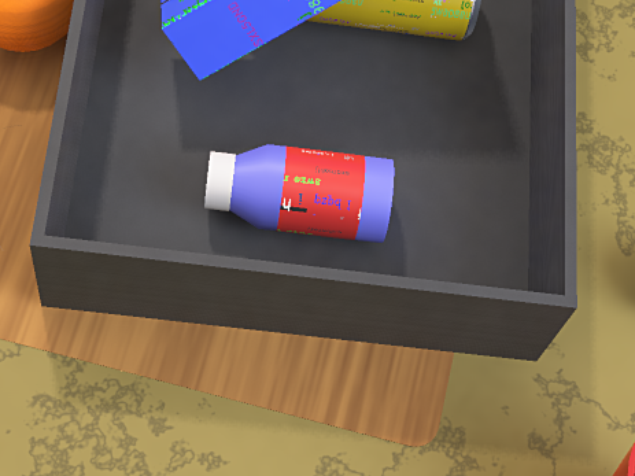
- nearer the camera, point (169, 70) or point (358, 277): point (358, 277)
- 3D distance between the bottle seen at (305, 191) and point (183, 25) (cm): 10.7
- est. distance point (401, 218) to point (174, 189) (cm): 12.3
- measured distance point (479, 155) to point (169, 70) (cm): 18.0
- the bottle seen at (305, 191) camera range (cm): 69.0
- camera range to point (401, 218) (cm): 73.7
